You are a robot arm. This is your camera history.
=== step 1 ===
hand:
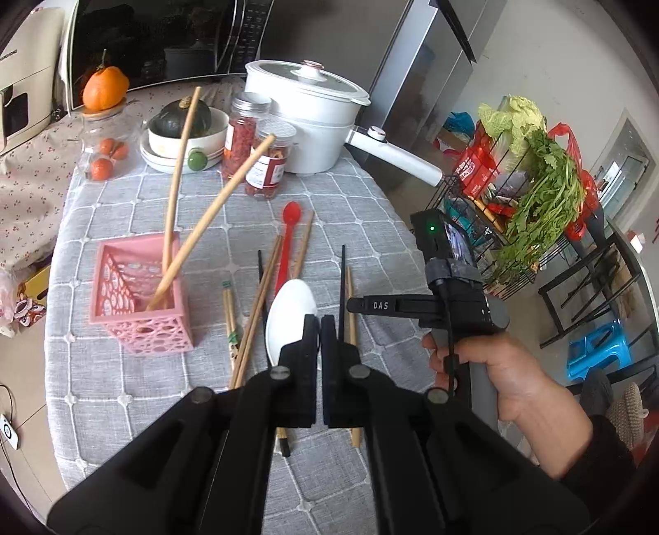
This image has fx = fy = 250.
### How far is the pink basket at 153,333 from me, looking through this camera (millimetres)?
167

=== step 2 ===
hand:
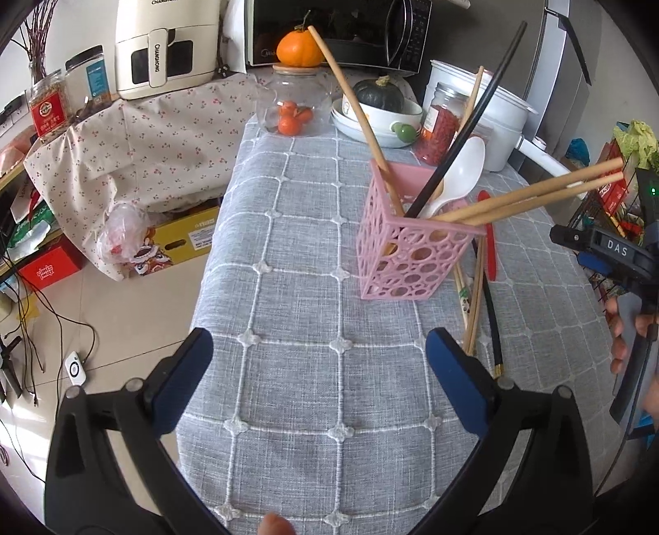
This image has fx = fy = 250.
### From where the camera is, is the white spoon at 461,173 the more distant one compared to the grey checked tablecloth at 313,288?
no

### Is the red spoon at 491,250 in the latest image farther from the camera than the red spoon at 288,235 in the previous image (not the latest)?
no

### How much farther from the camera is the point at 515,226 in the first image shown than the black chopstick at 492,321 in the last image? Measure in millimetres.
99

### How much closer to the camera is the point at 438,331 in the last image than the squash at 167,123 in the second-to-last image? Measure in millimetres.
213

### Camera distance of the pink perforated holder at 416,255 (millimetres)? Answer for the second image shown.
175

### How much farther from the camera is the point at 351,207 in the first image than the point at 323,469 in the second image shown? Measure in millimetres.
318

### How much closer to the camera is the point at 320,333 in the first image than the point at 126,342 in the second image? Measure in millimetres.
328

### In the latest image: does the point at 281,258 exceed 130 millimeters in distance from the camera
yes

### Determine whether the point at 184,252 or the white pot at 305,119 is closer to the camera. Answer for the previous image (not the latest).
point at 184,252

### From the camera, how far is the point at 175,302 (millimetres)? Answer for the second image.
527

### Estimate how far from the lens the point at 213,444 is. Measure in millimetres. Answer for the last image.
128

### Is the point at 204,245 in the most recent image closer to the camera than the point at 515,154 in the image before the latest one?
no

